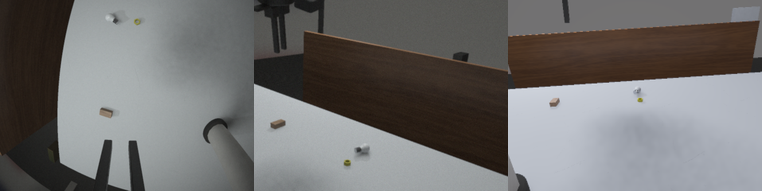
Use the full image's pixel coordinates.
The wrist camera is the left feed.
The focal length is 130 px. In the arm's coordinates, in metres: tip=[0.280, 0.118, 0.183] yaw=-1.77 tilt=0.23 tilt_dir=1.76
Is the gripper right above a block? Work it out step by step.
Block: pixel (106, 113)
Going straight down, the gripper lands at: (140, 86)
Error right in the image: about -0.098 m
Error up in the image: about -0.088 m
Image right, in the arm's axes = (cos(yaw), sin(yaw)) = (cos(-1.77), sin(-1.77)) = (-0.198, -0.980)
Image up, in the arm's axes = (-sin(yaw), cos(yaw)) = (0.980, -0.198)
Move = error right * image right + error up * image up = -0.098 * (-0.198, -0.980) + (-0.088) * (0.980, -0.198) = (-0.067, 0.113) m
Goal = tip + move = (0.280, 0.118) + (-0.067, 0.113) = (0.213, 0.231) m
Distance to move = sqrt((-0.067)^2 + 0.113^2) = 0.131 m
Lined up (within 0.02 m)? 0.131 >= 0.02, so no
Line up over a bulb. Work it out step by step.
Bulb: pixel (111, 18)
Going straight down, the gripper lands at: (140, 86)
Error right in the image: about -0.082 m
Error up in the image: about 0.183 m
Image right, in the arm's axes = (cos(yaw), sin(yaw)) = (cos(-1.77), sin(-1.77)) = (-0.198, -0.980)
Image up, in the arm's axes = (-sin(yaw), cos(yaw)) = (0.980, -0.198)
Move = error right * image right + error up * image up = -0.082 * (-0.198, -0.980) + 0.183 * (0.980, -0.198) = (0.196, 0.044) m
Goal = tip + move = (0.280, 0.118) + (0.196, 0.044) = (0.476, 0.162) m
Distance to move = sqrt(0.196^2 + 0.044^2) = 0.201 m
Lined up to begin with (within 0.02 m)? 0.201 >= 0.02, so no
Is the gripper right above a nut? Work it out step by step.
Nut: pixel (135, 19)
Going straight down, the gripper lands at: (140, 86)
Error right in the image: about -0.019 m
Error up in the image: about 0.182 m
Image right, in the arm's axes = (cos(yaw), sin(yaw)) = (cos(-1.77), sin(-1.77)) = (-0.198, -0.980)
Image up, in the arm's axes = (-sin(yaw), cos(yaw)) = (0.980, -0.198)
Move = error right * image right + error up * image up = -0.019 * (-0.198, -0.980) + 0.182 * (0.980, -0.198) = (0.182, -0.017) m
Goal = tip + move = (0.280, 0.118) + (0.182, -0.017) = (0.462, 0.101) m
Distance to move = sqrt(0.182^2 + (-0.017)^2) = 0.183 m
Lined up (within 0.02 m)? 0.183 >= 0.02, so no
